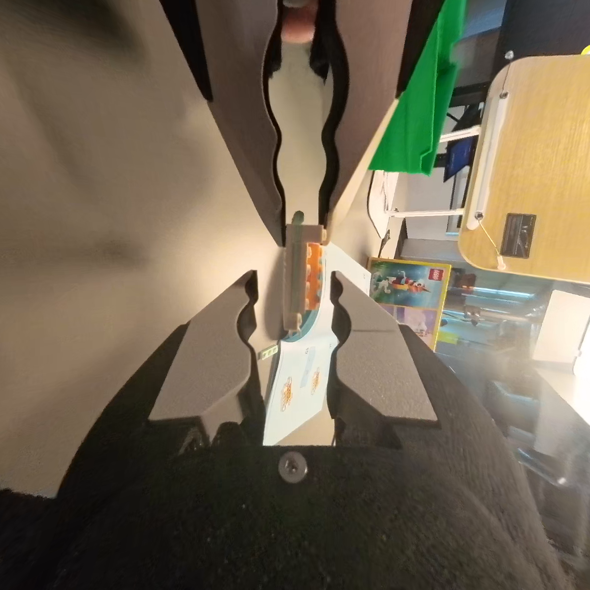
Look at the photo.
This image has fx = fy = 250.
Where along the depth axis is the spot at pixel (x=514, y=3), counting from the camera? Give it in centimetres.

The camera is 85.4 cm from the spot at pixel (x=514, y=3).

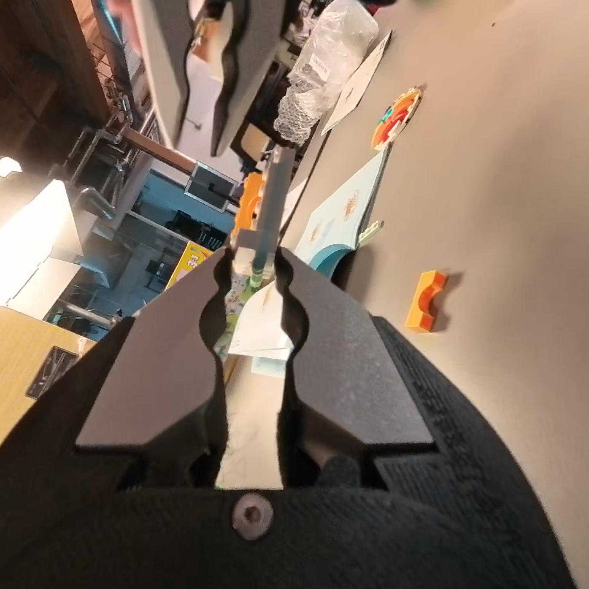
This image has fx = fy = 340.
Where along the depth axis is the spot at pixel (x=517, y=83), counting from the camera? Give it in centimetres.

The camera is 21.4 cm from the spot at pixel (x=517, y=83).

